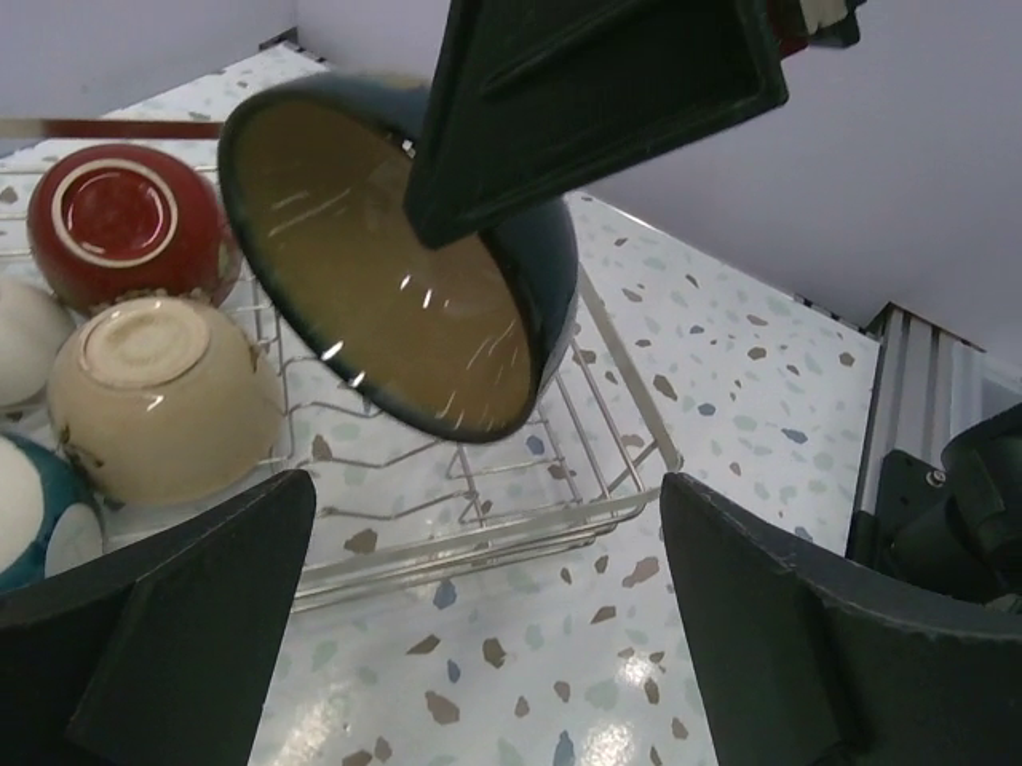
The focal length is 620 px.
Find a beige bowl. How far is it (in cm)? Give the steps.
Pixel: (165, 398)
Endpoints: (104, 313), (221, 489)
Size in the image = sqrt((221 - 104)**2 + (489 - 313)**2) = 211 px
True size ~ 10.7 cm
Distance = focal length * true size / size in the image = 620 * 10.7 / 211 = 31.4 cm
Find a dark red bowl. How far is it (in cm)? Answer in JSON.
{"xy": [125, 222], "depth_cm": 33.4}
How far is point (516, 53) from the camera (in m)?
0.117
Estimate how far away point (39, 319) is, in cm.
34.6
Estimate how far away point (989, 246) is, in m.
0.539
